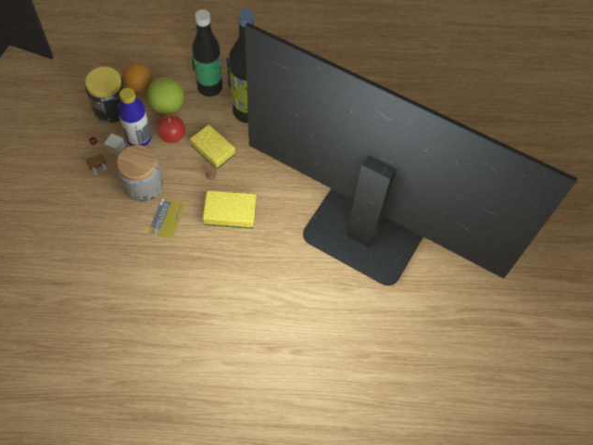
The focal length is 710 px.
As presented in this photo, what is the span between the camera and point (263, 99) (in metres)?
1.302

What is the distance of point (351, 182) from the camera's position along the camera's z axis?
1.364 meters

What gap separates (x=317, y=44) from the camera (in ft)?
5.709

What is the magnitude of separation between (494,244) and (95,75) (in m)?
0.901

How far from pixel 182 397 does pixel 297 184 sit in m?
0.515

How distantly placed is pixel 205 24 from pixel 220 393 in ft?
2.438

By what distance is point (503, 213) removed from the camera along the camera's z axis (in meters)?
1.190

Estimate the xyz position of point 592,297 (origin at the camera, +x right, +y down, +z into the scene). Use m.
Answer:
(0.590, 0.149, 1.457)

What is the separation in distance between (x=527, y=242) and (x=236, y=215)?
57.4 cm

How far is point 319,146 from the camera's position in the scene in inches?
52.26

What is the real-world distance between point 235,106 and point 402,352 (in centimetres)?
64.4

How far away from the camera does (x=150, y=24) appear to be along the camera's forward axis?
1.752 meters

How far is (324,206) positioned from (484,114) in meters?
0.450

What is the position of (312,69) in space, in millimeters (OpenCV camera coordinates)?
(26, -246, 1157)

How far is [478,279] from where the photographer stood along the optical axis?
1.464 m

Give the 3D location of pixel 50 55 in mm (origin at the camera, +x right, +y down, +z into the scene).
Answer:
(-544, -370, 1557)

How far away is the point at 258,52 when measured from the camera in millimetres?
1198

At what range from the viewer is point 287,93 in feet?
4.086
